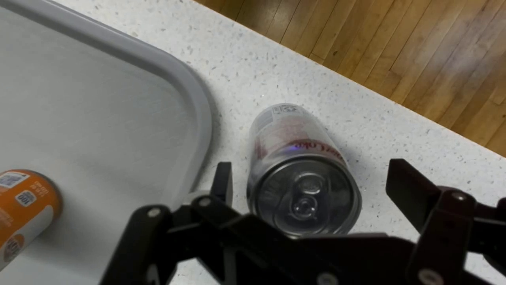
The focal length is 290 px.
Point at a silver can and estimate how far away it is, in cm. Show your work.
Pixel: (303, 193)
Edges: (250, 170), (348, 170)
Apparent size = 348 - 250 = 98 px
Physical size ≈ 4.7 cm
Depth = focal length × physical size / apparent size = 290 × 4.7 / 98 = 13.9 cm
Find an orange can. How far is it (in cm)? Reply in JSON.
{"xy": [30, 200], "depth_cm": 21.7}
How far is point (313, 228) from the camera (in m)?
0.14
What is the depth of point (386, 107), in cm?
23.2
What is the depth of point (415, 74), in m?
1.08
